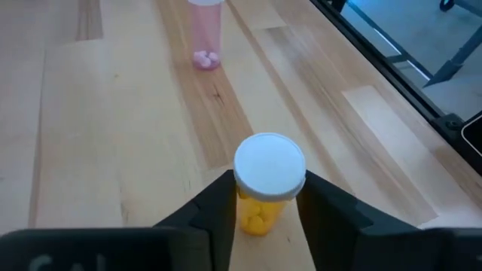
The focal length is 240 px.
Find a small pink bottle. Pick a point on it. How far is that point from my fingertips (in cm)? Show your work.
Where the fingertips would meet: at (266, 180), depth ≈ 11.0 cm
Small pink bottle: at (201, 26), depth ≈ 17.6 cm
Forward = object depth - fingertip depth = 17.6 - 11.0 = 6.6 cm
Right of the fingertips ≈ -4.1 cm
Down from the fingertips ≈ -10.0 cm
Total distance = √(forward² + right² + down²) = √(6.6² + (-4.1)² + (-10.0)²) = 12.7 cm
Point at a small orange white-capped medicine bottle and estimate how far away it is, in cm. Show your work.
Pixel: (269, 165)
Edges: (237, 184), (303, 184)
Size in pixels = 303 - 237 = 66 px
Real size ≈ 2.3 cm
Depth = focal length × real size / size in pixels = 240 × 2.3 / 66 = 8.4 cm
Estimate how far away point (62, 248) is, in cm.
3.6
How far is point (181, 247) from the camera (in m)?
0.04
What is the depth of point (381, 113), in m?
0.20
